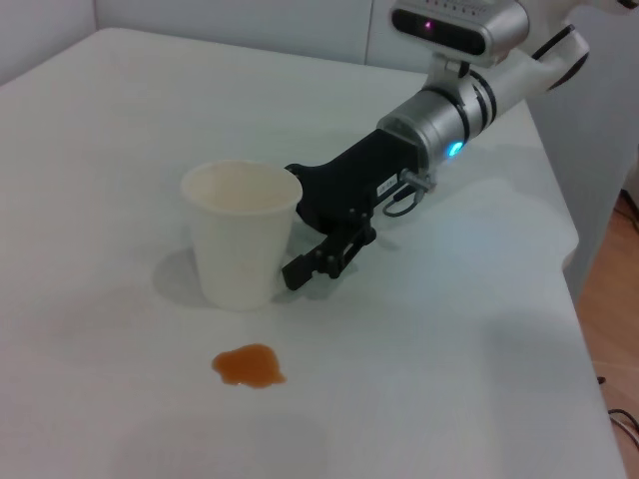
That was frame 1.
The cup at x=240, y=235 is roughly 6 centimeters across.
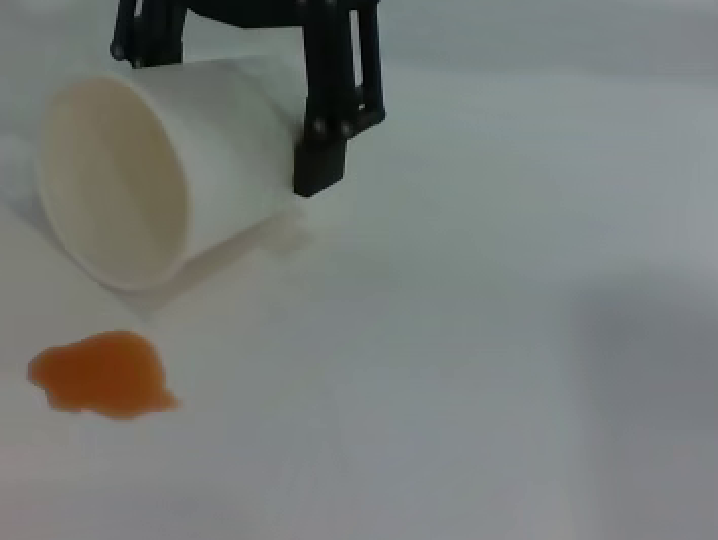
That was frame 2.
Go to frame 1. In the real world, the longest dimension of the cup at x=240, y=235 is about 10 centimeters.
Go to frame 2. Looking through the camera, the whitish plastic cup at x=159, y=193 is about 38 centimeters away.
